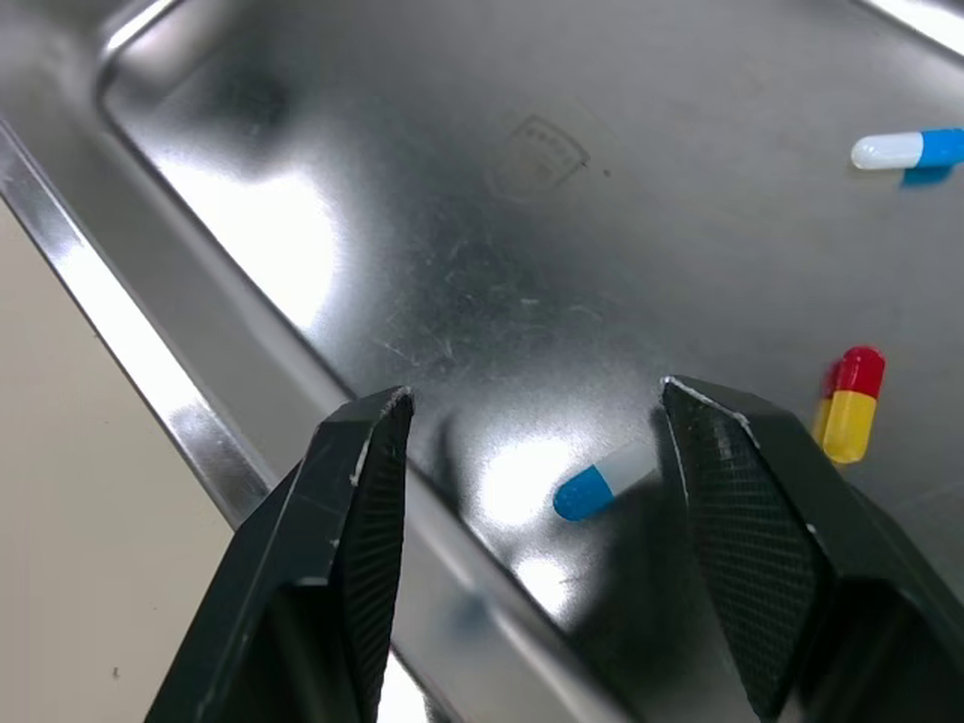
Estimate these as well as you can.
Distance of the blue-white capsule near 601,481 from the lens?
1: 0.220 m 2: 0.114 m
2
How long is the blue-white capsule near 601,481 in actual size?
0.022 m
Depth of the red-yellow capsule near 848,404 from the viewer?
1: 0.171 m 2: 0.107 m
2
